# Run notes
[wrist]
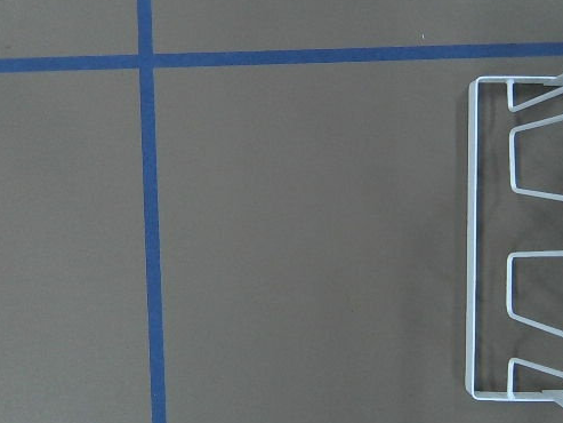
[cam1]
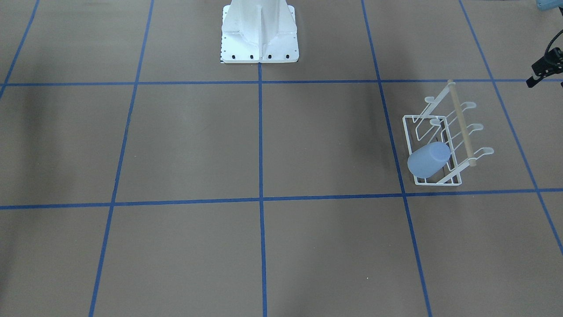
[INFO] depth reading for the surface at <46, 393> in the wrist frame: 39.4 cm
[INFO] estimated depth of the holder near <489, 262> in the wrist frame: 38.6 cm
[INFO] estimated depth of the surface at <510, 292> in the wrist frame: 38.3 cm
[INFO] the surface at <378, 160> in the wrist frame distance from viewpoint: 38.6 cm
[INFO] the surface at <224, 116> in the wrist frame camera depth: 38.8 cm
